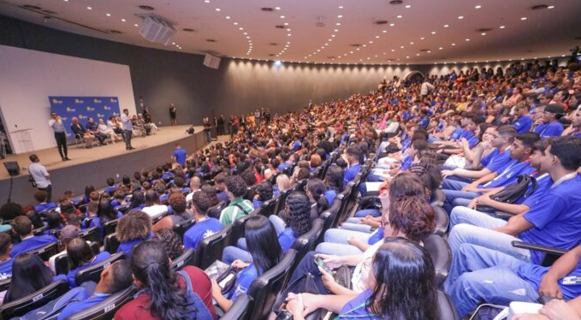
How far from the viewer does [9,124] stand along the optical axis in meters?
9.74

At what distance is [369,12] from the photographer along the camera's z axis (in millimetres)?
9513

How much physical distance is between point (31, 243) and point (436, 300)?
4312mm

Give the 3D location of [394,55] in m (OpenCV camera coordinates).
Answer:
(7.01, -7.04, 19.73)

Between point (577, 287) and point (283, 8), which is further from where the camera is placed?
point (283, 8)

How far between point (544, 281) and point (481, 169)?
8.96ft

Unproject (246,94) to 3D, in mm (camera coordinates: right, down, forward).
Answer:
(-3303, -4965, 22361)

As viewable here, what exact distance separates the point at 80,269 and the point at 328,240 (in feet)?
6.97

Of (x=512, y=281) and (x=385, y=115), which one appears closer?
(x=512, y=281)

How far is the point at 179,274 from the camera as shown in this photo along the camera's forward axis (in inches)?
63.0

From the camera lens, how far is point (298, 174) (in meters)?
4.69

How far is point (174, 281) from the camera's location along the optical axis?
149 centimetres

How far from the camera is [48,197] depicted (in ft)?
25.1

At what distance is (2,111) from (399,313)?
42.7 feet

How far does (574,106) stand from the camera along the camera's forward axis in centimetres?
607

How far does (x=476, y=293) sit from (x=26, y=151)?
44.1 feet

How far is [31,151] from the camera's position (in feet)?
34.5

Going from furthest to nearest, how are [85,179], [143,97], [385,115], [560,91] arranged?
1. [143,97]
2. [385,115]
3. [85,179]
4. [560,91]

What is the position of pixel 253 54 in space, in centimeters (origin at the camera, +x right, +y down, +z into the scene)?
(-235, -677, 1888)

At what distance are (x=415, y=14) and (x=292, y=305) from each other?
1083 cm

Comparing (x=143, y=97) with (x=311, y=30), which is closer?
(x=311, y=30)

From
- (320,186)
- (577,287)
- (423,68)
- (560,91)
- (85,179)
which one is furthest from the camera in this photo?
(423,68)

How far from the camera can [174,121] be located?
17563 mm
